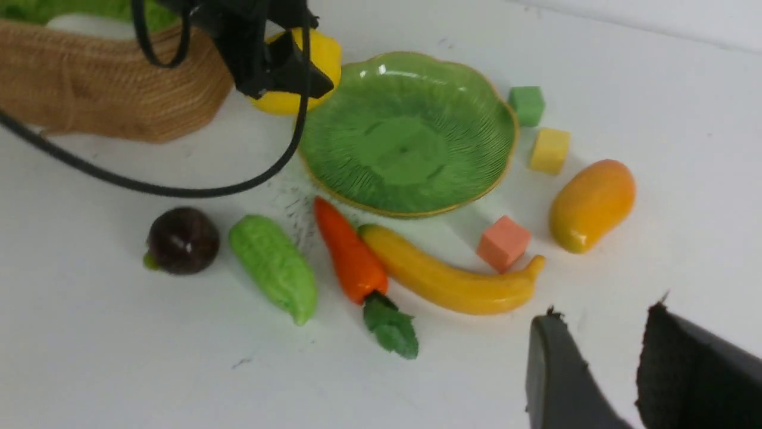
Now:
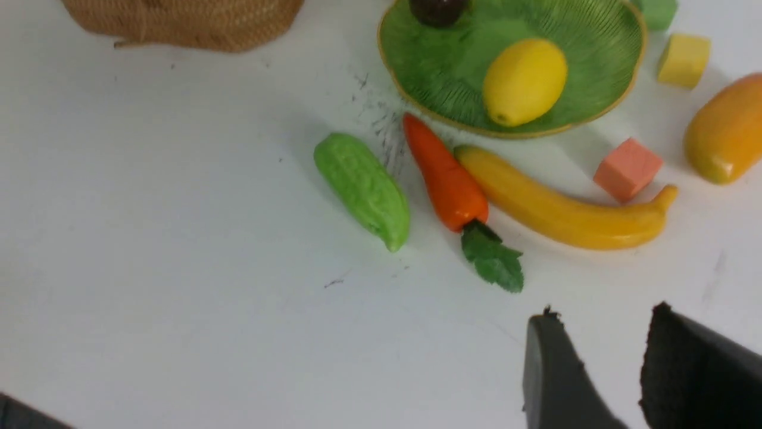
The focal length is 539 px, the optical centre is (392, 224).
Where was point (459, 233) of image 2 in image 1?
[361, 305]
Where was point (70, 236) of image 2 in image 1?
out of view
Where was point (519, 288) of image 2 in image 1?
[414, 354]
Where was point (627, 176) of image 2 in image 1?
[503, 249]
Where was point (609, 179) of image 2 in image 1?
[489, 251]
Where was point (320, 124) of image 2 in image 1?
[237, 208]
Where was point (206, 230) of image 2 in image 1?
[122, 309]
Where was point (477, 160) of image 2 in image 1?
[378, 237]
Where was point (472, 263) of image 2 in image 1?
[373, 333]
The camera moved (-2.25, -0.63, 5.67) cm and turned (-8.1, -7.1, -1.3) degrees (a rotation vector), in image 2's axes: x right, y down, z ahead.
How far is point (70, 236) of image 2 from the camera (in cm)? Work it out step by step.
Same point in image 1: out of view, so can't triangulate
Depth by eye ≈ 49.8 cm
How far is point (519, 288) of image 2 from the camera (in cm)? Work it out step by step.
Same point in image 1: (414, 354)
Lens distortion: small
Corrected for the turn = (414, 354) rotated by (8.1, 7.1, 1.3) degrees = (478, 278)
Parallax in x = 478 − 519 = -41 px
Pixels from centre = 478 − 392 = 86 px
Depth = (focal length × move right − pixels from centre × move ahead) ÷ parallax = (539 × (-2.25) − 86 × 5.67) ÷ (-41) = (-1212.75 − 487.62) ÷ (-41) = -1700.37 ÷ (-41) = 41.5 cm
